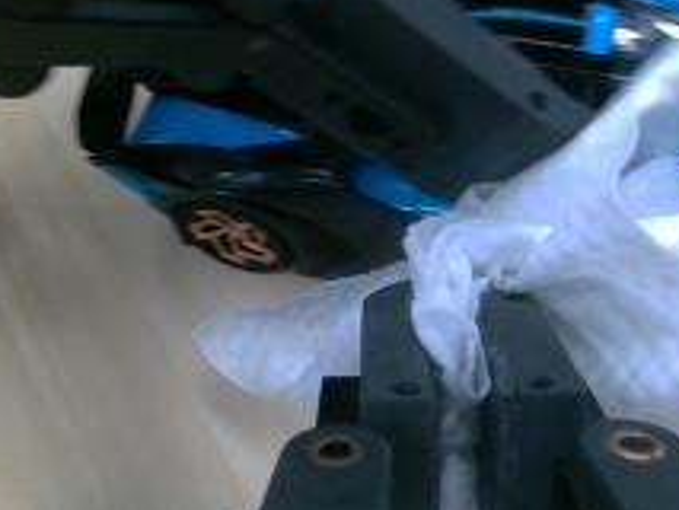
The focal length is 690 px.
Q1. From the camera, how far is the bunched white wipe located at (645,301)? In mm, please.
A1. 78 mm.

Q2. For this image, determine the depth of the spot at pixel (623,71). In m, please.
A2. 0.105 m.

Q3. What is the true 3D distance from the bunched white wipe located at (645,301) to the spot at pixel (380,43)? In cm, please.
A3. 4.3 cm.

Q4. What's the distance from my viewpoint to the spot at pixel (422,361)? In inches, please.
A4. 2.9 in.

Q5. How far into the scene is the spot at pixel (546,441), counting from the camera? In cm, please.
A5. 6.6 cm.

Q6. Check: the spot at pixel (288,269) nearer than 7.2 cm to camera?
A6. No.

